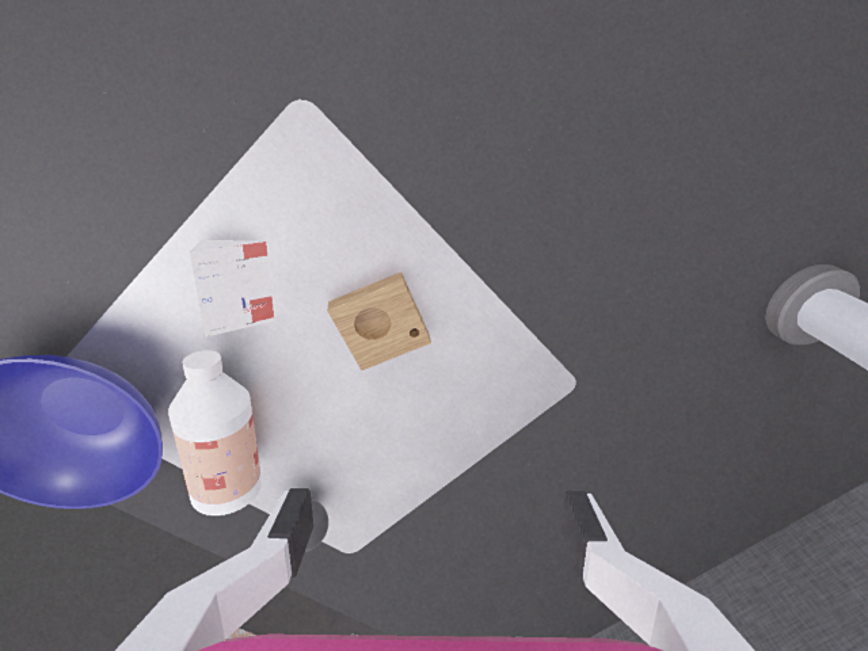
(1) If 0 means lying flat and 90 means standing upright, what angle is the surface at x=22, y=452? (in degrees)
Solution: ~47 deg
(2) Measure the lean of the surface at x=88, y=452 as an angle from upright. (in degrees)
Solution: ~56 deg
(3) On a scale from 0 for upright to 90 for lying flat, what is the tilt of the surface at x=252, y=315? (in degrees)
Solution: ~60 deg
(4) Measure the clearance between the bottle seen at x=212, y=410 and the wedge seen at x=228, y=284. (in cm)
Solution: ~2 cm
